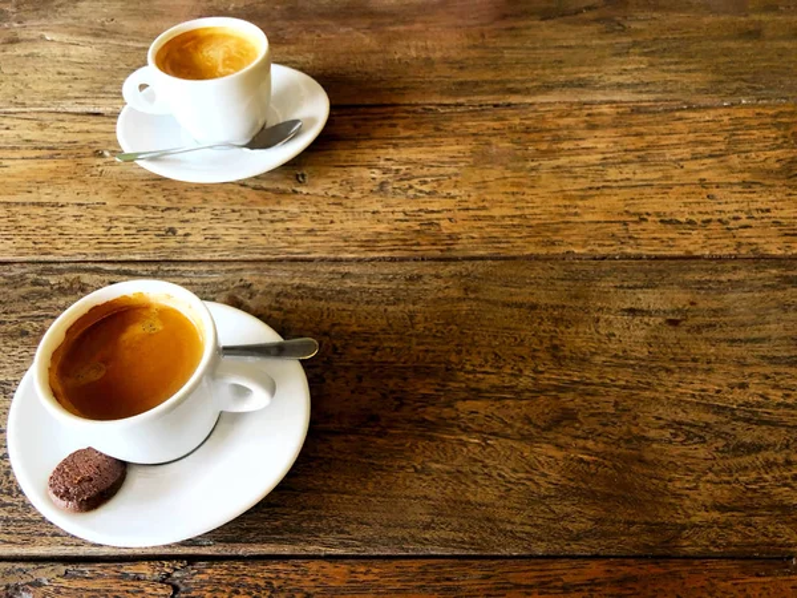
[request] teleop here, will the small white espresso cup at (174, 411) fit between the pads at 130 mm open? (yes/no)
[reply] Yes.
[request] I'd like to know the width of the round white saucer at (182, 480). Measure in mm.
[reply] 129 mm.
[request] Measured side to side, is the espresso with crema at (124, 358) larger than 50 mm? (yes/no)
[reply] Yes.
